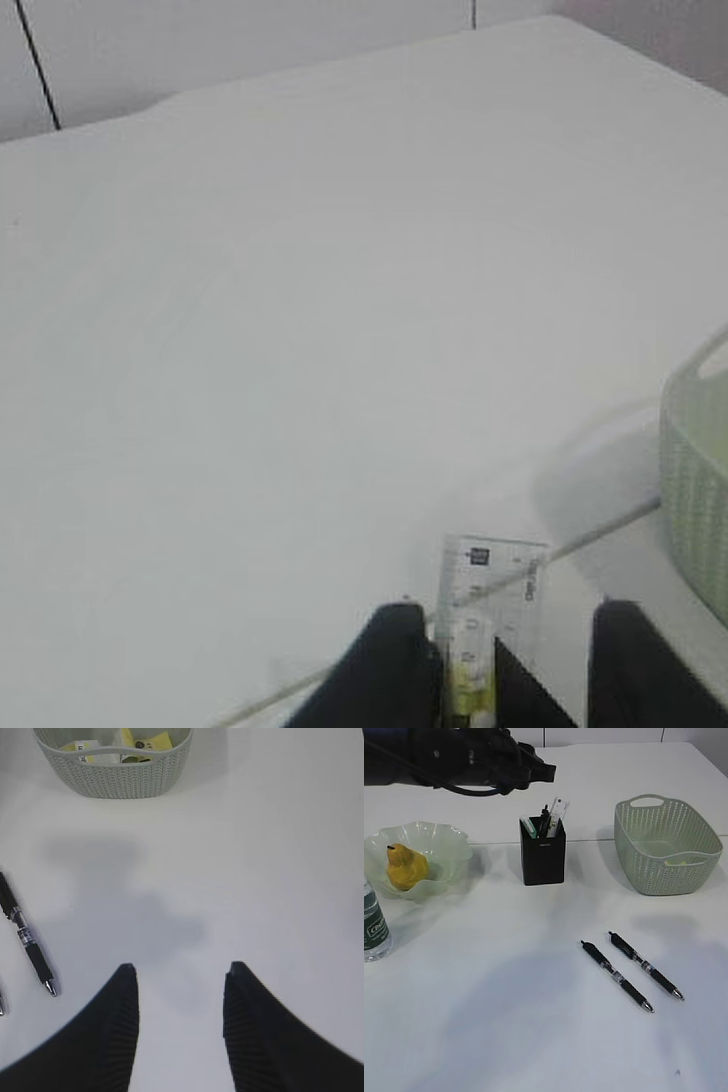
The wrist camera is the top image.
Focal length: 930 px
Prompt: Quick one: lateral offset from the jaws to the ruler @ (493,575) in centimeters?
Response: Left by 0.3 centimeters

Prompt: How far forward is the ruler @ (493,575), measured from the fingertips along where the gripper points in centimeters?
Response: About 12.7 centimeters

